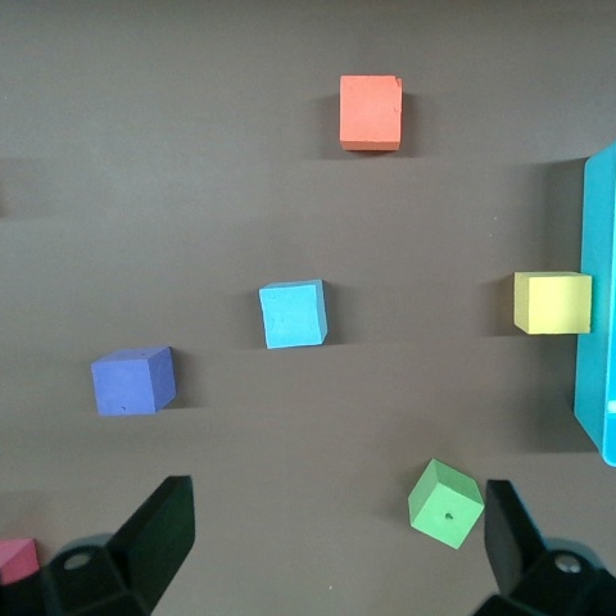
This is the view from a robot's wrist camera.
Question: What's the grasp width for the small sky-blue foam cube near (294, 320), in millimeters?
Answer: 65

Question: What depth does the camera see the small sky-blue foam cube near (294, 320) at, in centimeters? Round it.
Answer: 51

